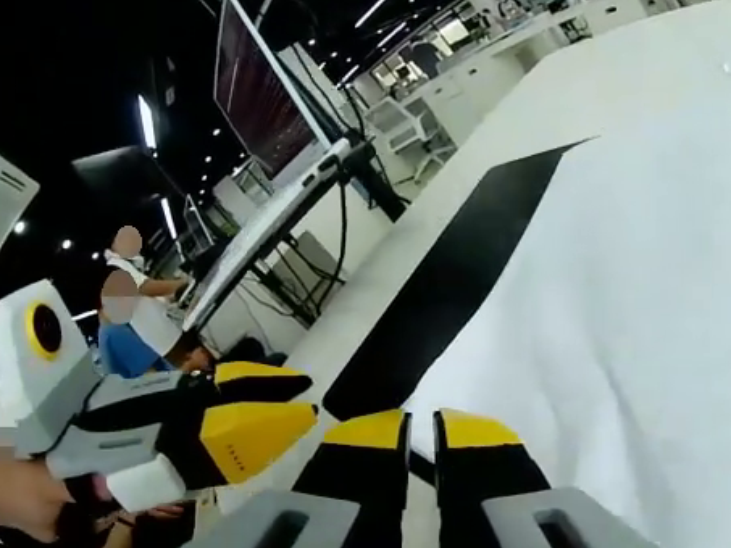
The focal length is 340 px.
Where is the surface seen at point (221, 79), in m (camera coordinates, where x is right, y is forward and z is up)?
(-0.250, 0.462, 0.314)

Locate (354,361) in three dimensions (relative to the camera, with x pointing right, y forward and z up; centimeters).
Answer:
(-1.1, 28.2, -7.4)

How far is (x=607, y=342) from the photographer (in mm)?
122

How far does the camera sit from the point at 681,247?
0.375 ft

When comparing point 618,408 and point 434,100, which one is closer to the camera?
point 618,408

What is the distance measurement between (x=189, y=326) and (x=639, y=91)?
55.9 centimetres

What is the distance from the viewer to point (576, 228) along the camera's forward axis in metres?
0.194

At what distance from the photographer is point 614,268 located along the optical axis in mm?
146

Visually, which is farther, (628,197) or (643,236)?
(628,197)

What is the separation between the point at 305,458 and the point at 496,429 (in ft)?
0.605

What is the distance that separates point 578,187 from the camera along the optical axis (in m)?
0.222

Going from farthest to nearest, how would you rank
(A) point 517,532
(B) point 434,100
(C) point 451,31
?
(C) point 451,31 > (B) point 434,100 > (A) point 517,532

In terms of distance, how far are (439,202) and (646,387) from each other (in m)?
0.354

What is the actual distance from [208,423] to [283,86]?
0.329 m

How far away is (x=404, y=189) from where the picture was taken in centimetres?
317.6

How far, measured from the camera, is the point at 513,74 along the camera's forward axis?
2.063 m

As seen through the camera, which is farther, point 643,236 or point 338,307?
point 338,307

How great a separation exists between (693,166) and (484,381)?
19.3 cm

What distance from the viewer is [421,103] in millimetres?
2701

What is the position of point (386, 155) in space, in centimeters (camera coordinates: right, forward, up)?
(18.5, 317.3, 115.3)

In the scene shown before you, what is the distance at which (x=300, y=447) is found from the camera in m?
0.242

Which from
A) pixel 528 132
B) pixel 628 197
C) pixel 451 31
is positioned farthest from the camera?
pixel 451 31

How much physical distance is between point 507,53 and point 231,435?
2.797 meters
